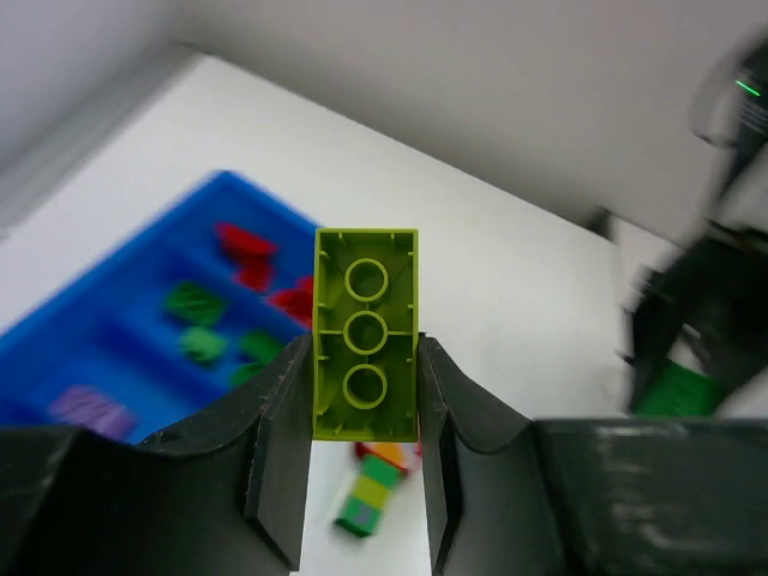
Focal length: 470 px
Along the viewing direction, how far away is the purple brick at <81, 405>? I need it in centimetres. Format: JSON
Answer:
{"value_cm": 35.7}
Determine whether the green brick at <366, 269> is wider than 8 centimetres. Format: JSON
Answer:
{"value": false}
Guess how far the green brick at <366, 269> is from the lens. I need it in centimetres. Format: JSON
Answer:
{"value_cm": 15.0}
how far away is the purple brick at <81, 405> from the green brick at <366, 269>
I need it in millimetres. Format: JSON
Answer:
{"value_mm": 323}
